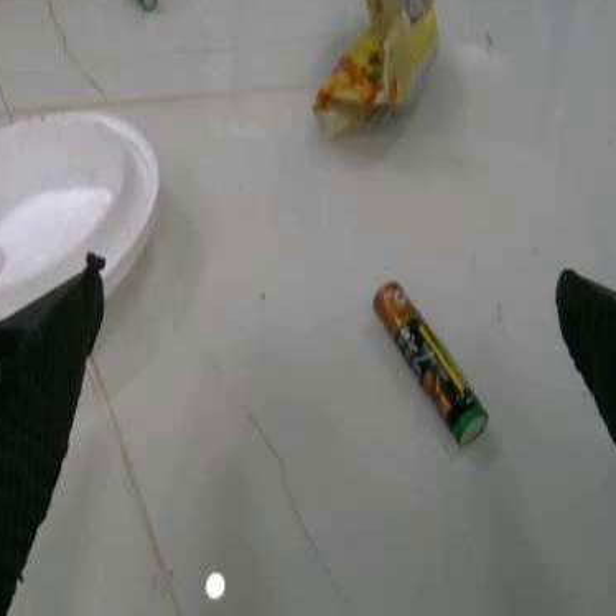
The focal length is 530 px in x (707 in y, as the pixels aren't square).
- grip width for the battery located at (425, 359): 1.2 cm.
